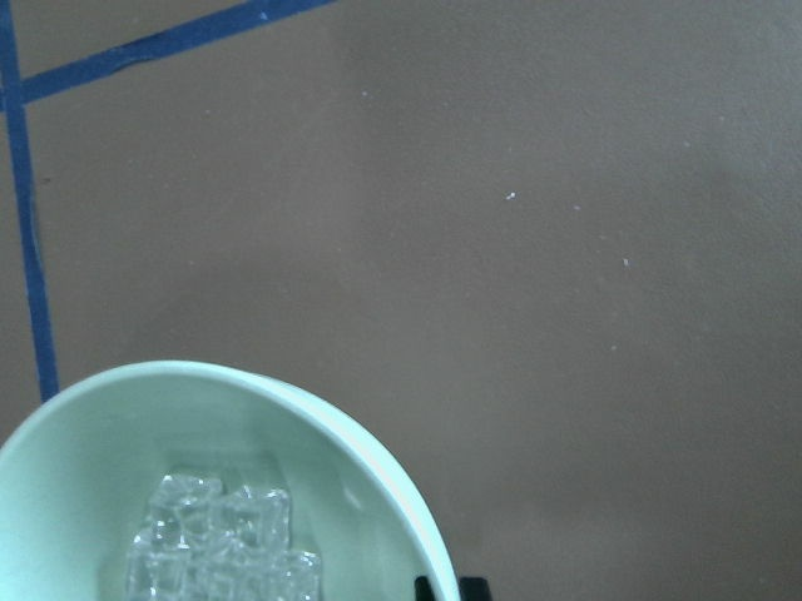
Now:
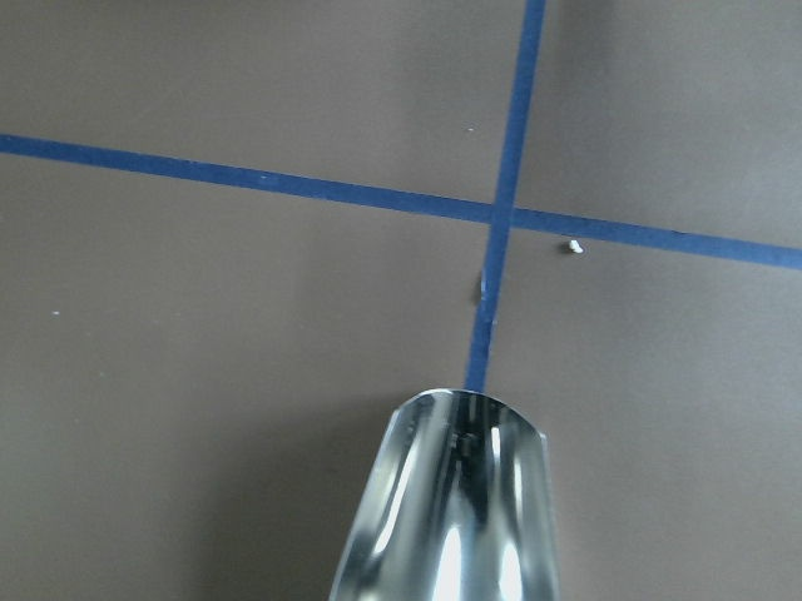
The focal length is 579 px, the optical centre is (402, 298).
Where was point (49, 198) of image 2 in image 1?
[430, 34]
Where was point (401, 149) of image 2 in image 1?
out of view
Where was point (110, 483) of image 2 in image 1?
[712, 430]
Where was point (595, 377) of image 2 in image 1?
out of view
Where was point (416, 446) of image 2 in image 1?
out of view
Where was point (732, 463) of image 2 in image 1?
out of view
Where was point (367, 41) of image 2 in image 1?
out of view
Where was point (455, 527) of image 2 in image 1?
out of view
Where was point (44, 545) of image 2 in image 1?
[635, 557]
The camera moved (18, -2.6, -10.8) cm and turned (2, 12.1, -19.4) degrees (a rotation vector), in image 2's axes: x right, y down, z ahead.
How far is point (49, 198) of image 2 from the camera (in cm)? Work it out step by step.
Same point in image 1: (430, 34)
Lens distortion: small
With the camera's turn undone = (430, 34) rotated by (-2, -12.1, 19.4) degrees = (392, 62)
Parallax in x = 392 - 49 = 343 px
Pixels from centre = 392 - 402 = -10 px
Depth = (focal length * move right - pixels from centre * move ahead) / parallax = (579 * 18 - (-10) * (-10.8)) / 343 = (10422 - 108) / 343 = 10314 / 343 = 30.1 cm
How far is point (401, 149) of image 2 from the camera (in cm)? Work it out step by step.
Same point in image 1: out of view, so can't triangulate
Depth ≈ 29.7 cm
